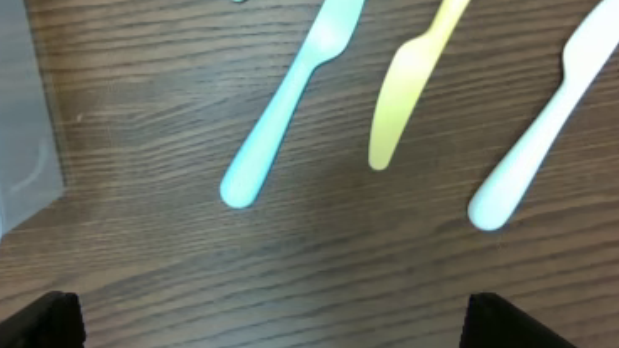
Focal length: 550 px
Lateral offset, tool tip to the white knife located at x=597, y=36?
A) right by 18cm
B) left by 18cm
A
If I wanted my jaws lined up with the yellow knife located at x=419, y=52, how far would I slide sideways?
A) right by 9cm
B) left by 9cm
A
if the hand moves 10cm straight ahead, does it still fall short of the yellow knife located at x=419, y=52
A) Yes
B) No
A
